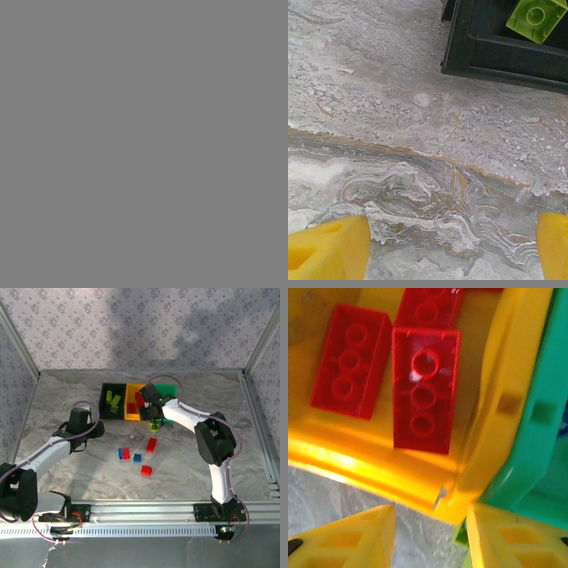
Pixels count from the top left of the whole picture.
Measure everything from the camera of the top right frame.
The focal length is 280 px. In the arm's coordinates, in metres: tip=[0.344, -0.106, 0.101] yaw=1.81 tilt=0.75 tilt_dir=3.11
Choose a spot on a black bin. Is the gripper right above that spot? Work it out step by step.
Black bin: pixel (529, 62)
Going straight down, the gripper lands at: (418, 217)
Gap right in the picture ≈ 0.061 m
Gap up in the picture ≈ 0.093 m
Picture right, in the arm's axes = (cos(yaw), sin(yaw)) = (cos(1.81), sin(1.81)) = (-0.237, 0.972)
Picture up, in the arm's axes = (-sin(yaw), cos(yaw)) = (-0.972, -0.237)
Move = gap right × picture right + gap up × picture up = 0.061 × (-0.237, 0.972) + 0.093 × (-0.972, -0.237) = (-0.105, 0.037) m
Goal = tip + move = (0.344, -0.106) + (-0.105, 0.037) = (0.239, -0.069) m
Distance to move = √((-0.105)² + 0.037²) = 0.111 m
Lined up (within 0.02 m)? 0.111 ≥ 0.02, so no
